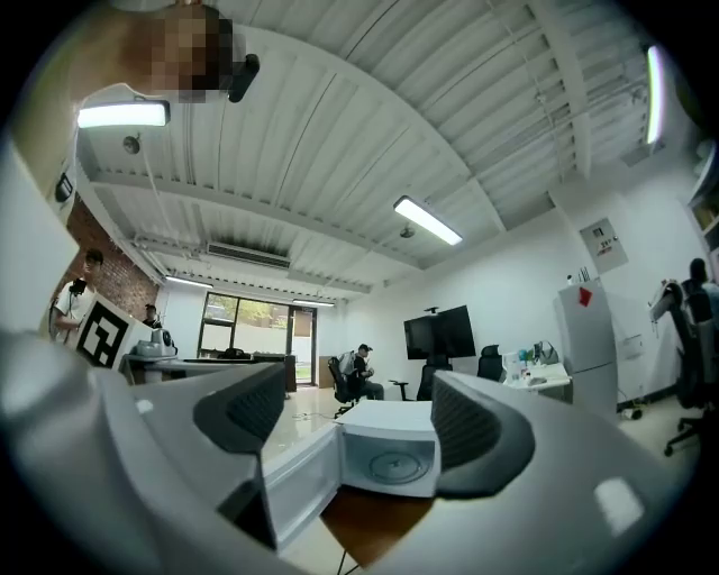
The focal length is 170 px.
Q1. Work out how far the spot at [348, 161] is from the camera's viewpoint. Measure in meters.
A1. 1.68 m.

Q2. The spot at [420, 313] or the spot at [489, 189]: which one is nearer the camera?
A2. The spot at [489, 189].

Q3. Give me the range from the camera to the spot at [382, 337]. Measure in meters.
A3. 3.94 m.

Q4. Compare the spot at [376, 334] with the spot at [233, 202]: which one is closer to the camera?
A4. The spot at [233, 202].

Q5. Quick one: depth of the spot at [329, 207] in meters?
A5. 2.27 m.

